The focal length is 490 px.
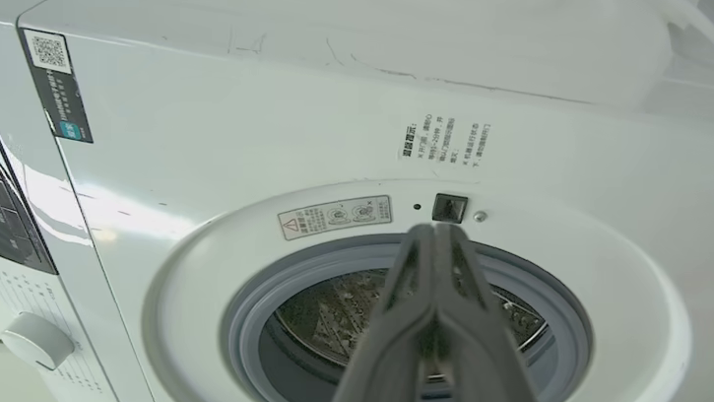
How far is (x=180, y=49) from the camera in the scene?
26.7 centimetres

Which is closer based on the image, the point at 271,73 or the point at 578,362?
the point at 271,73

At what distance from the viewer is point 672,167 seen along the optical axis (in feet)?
0.889

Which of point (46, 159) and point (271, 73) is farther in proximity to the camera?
point (46, 159)

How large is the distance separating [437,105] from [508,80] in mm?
44

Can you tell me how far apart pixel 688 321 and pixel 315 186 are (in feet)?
1.029

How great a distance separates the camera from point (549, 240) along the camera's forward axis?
13.54 inches

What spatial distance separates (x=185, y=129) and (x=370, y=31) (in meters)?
0.123

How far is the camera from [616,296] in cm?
37.5

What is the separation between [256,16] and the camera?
0.300 m

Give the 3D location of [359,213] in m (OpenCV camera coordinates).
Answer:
(0.002, 0.008, 0.347)

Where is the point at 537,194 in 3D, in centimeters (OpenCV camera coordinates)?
(11.3, -0.4, 29.4)

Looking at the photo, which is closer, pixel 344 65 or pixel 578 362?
pixel 344 65

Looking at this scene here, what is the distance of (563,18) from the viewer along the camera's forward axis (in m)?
0.375

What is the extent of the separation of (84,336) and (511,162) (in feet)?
1.298

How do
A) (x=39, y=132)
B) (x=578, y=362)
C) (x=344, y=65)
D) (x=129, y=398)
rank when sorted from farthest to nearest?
(x=129, y=398)
(x=578, y=362)
(x=39, y=132)
(x=344, y=65)

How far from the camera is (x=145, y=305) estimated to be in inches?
16.23

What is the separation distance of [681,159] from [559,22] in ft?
0.521

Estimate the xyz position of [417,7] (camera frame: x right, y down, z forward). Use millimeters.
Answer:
(44, -141, 353)

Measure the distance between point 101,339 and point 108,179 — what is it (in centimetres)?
19.2

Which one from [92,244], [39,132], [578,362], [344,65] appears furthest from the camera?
[578,362]

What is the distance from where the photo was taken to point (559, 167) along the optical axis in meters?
0.280

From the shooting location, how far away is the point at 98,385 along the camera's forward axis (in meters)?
0.510
